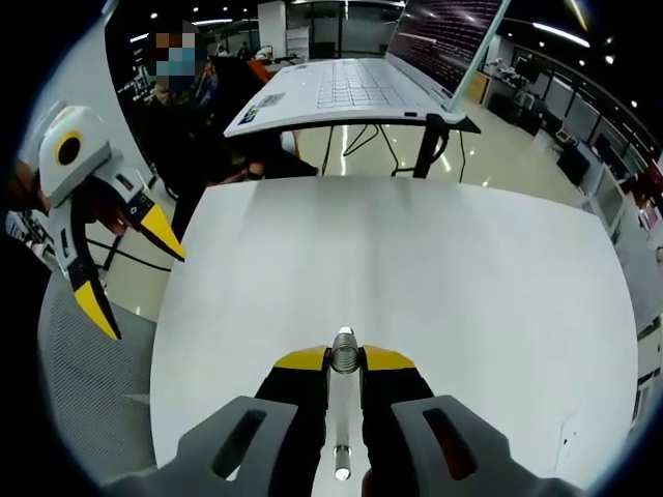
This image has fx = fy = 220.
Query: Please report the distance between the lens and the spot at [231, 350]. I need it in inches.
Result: 7.7 in
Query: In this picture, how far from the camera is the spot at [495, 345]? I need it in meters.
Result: 0.194 m
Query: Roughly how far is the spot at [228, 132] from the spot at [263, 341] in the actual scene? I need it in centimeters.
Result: 22.6 cm
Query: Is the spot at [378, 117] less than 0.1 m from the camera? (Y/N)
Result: N
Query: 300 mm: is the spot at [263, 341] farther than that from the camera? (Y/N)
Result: N
